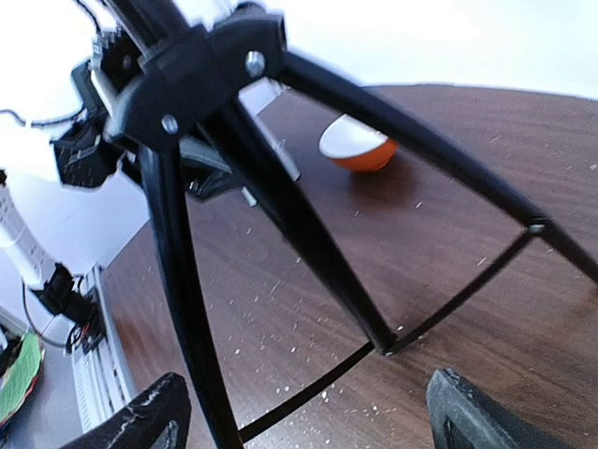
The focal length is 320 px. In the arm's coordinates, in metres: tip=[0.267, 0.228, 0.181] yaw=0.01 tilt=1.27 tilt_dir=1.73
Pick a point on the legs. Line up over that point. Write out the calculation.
Legs: at (308, 242)
Spot straight below the gripper: (407, 440)
Error right in the picture ≈ 0.001 m
Error up in the picture ≈ 0.069 m
Picture right, in the arm's axes = (cos(yaw), sin(yaw)) = (cos(0.01), sin(0.01)) = (1.000, 0.010)
Picture up, in the arm's axes = (-sin(yaw), cos(yaw)) = (-0.010, 1.000)
Move = error right × picture right + error up × picture up = 0.001 × (1.000, 0.010) + 0.069 × (-0.010, 1.000) = (0.000, 0.069) m
New position = tip + move = (0.267, 0.228) + (0.000, 0.069) = (0.267, 0.297) m
Distance to move = √(0.000² + 0.069²) = 0.069 m
Already lined up (within 0.02 m)? 0.069 ≥ 0.02, so no
